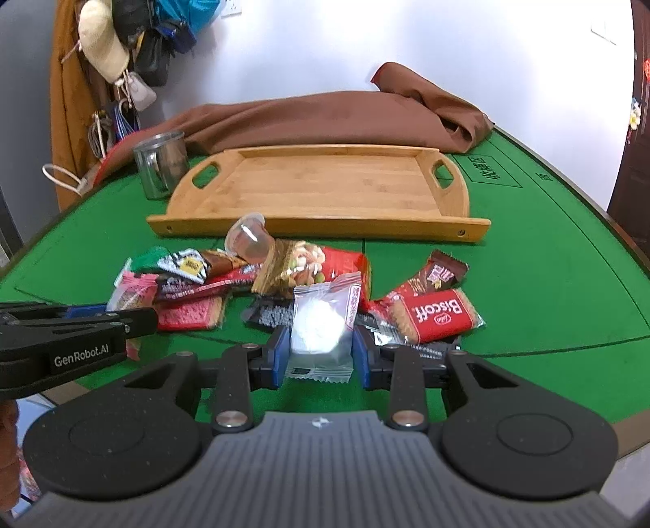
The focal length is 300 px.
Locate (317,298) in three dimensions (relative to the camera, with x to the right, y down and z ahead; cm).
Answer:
(-0.2, 2.0, 15.7)

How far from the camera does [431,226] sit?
0.907 ft

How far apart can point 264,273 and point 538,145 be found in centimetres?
121.2

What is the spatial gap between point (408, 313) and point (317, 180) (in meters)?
0.26

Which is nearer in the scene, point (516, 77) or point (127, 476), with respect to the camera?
point (127, 476)

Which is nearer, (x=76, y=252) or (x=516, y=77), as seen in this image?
(x=76, y=252)

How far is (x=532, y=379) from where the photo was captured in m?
0.16

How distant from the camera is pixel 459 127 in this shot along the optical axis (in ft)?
1.77

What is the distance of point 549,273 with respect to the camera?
0.790ft

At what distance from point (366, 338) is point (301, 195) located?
0.905 feet

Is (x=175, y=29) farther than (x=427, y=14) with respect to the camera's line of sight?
No

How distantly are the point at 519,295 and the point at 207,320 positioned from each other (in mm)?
260

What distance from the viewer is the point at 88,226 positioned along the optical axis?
385 millimetres

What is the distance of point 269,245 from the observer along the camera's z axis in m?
0.26

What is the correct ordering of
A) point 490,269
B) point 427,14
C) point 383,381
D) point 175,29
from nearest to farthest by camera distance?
1. point 383,381
2. point 490,269
3. point 175,29
4. point 427,14

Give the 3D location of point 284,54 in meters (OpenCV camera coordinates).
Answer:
(-0.127, -0.729, 0.893)

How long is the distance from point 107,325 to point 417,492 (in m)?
0.14

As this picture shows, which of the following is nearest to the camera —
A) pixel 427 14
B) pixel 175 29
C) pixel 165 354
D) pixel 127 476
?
pixel 127 476

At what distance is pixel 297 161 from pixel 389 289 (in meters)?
0.30

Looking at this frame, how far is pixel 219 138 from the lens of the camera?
57.5 cm

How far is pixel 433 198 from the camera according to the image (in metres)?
0.35

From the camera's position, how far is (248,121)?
570 mm

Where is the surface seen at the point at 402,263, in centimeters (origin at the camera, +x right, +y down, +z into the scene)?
(7.4, 0.4, 26.6)
